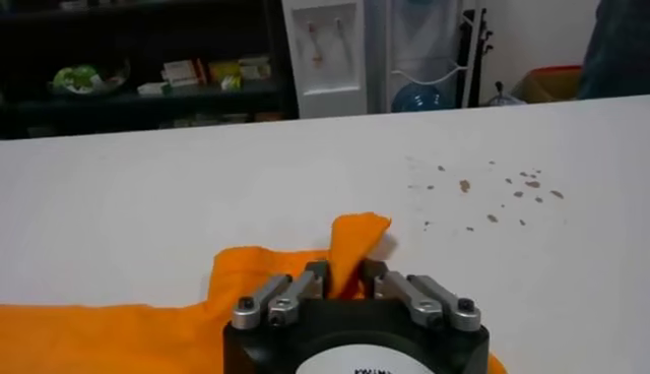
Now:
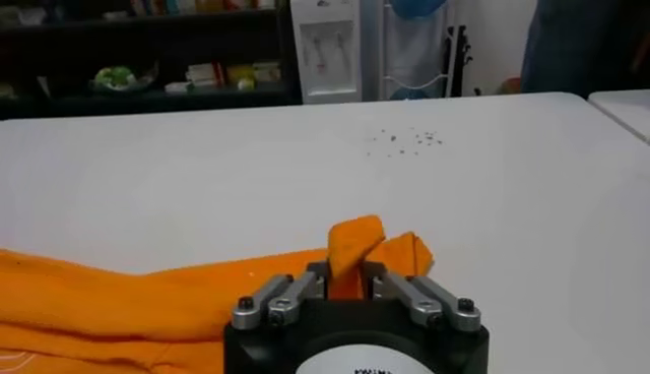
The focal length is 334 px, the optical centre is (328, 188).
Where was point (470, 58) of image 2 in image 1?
[490, 47]
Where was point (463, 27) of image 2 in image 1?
[484, 11]
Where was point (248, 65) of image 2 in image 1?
[233, 61]
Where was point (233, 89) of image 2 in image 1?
[216, 90]
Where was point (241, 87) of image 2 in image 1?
[225, 87]
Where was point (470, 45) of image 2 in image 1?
[492, 31]
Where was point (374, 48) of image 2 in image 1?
[378, 37]
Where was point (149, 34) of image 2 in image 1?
[117, 26]
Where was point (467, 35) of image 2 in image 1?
[486, 19]
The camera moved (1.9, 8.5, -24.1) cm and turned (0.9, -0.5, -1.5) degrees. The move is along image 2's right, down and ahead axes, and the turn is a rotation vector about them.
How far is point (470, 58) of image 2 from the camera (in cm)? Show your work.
Match in image 1: (490, 47)
Lens distortion: small
With the camera's turn undone = (490, 47) rotated by (-0.9, 0.5, 1.5) degrees = (496, 57)
Parallax in x = 496 - 470 = 26 px
Pixels from centre = 496 - 328 = 168 px
Depth = (focal length * move right - pixels from centre * move ahead) / parallax = (334 * 1.9 - 168 * (-24.1)) / 26 = (634.6 - (-4048.8)) / 26 = 4683.4 / 26 = 180.1 cm
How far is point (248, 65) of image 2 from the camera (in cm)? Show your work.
Match in image 1: (233, 61)
Lens distortion: small
With the camera's turn undone = (233, 61) rotated by (-0.9, 0.5, 1.5) degrees = (240, 65)
Parallax in x = 240 - 248 = -8 px, too small to triangulate
Depth ≈ 187.5 cm
